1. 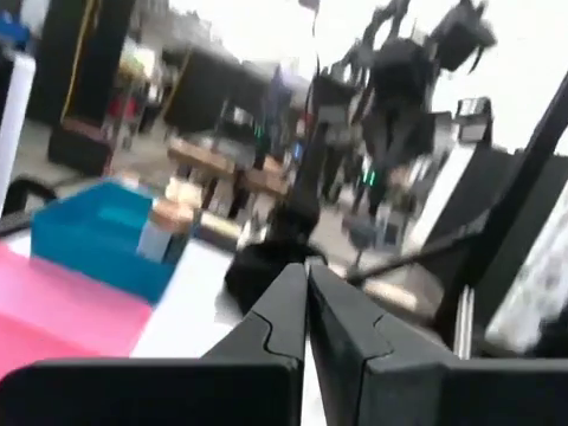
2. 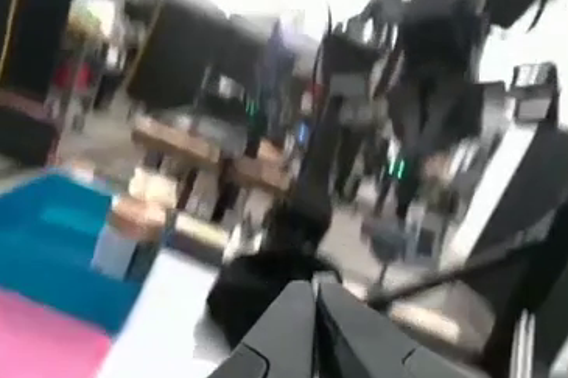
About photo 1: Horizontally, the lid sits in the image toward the left.
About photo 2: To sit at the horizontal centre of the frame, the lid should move right.
